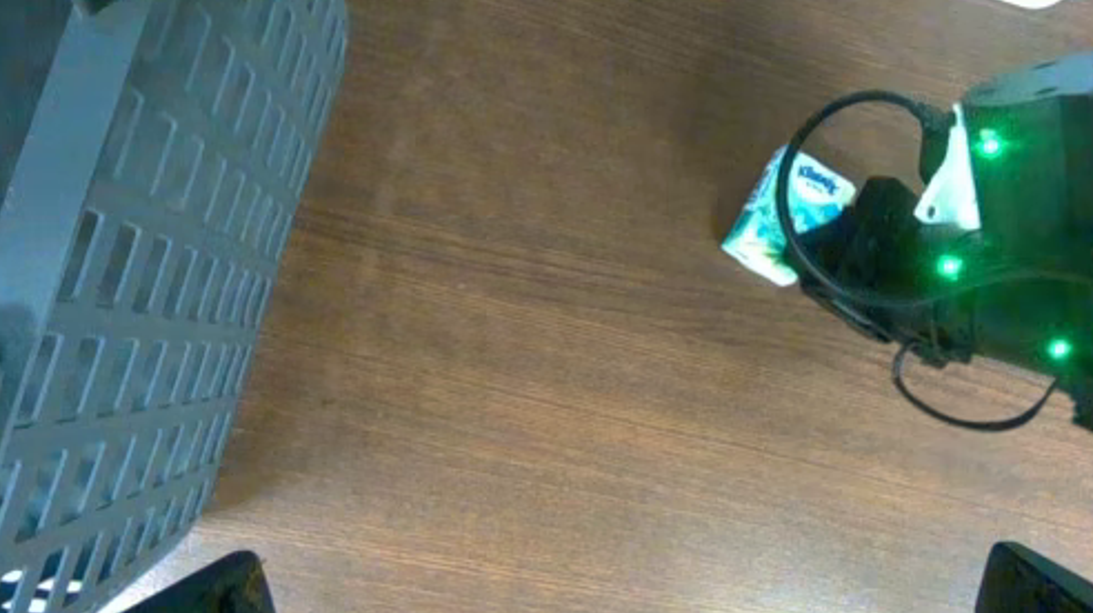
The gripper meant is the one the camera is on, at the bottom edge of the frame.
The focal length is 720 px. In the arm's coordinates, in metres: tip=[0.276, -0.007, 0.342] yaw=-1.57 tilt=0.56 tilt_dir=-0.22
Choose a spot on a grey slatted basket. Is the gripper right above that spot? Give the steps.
Grey slatted basket: pixel (78, 434)
Where the gripper would land: (550, 435)
Offset right in the image ≈ -0.163 m
Offset up in the image ≈ 0.010 m
Image right, in the arm's axes = (cos(yaw), sin(yaw)) = (cos(-1.57), sin(-1.57)) = (0.001, -1.000)
Image up, in the arm's axes = (-sin(yaw), cos(yaw)) = (1.000, 0.001)
Move = offset right × image right + offset up × image up = -0.163 × (0.001, -1.000) + 0.010 × (1.000, 0.001) = (0.010, 0.163) m
Target = tip + move = (0.276, -0.007) + (0.010, 0.163) = (0.286, 0.156) m
Length of the move = √(0.010² + 0.163²) = 0.163 m
Lined up (within 0.02 m)? 0.163 ≥ 0.02, so no
